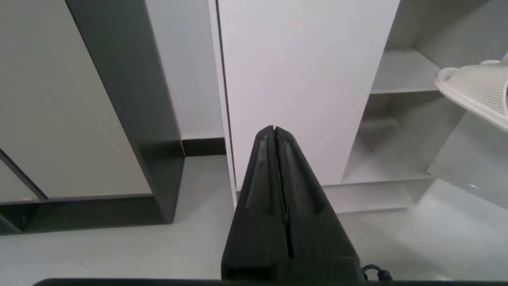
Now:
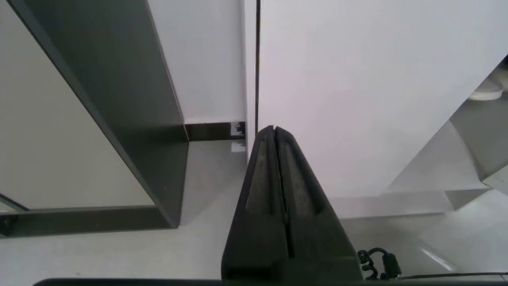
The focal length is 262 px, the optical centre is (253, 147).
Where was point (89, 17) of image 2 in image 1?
[115, 42]
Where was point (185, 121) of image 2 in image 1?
[181, 137]
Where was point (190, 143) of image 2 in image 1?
[186, 158]
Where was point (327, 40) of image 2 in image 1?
[265, 46]
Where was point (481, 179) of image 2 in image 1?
[424, 170]
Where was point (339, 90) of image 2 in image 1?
[281, 83]
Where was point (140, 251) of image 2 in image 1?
[138, 245]
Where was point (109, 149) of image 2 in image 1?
[121, 136]
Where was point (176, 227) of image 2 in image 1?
[170, 223]
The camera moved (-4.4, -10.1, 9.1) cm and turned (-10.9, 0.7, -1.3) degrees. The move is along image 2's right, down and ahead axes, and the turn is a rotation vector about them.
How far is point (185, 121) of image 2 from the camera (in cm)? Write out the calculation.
Same point in image 1: (181, 137)
Lens distortion: small
Without the rotation = (181, 137) rotated by (10.9, -0.7, 1.3) degrees = (176, 84)
Shift in y = 84 − 121 = -37 px
Pixels from centre = 84 − 147 = -63 px
Depth = (focal length × move down − pixels from centre × move ahead) ÷ shift = (262 × (-10.1) − (-63) × 9.1) ÷ (-37) = (-2646.2 − (-573.3)) ÷ (-37) = -2072.9 ÷ (-37) = 56.0 cm
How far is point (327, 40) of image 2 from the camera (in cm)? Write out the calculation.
Same point in image 1: (265, 46)
Lens distortion: small
Without the rotation = (265, 46) rotated by (10.9, -0.7, 1.3) degrees = (266, -16)
Shift in x = 266 − 327 = -61 px
Pixels from centre = 266 − 253 = 13 px
Depth = (focal length × move right − pixels from centre × move ahead) ÷ shift = (262 × (-4.4) − 13 × 9.1) ÷ (-61) = (-1152.8 − 118.3) ÷ (-61) = -1271.1 ÷ (-61) = 20.8 cm
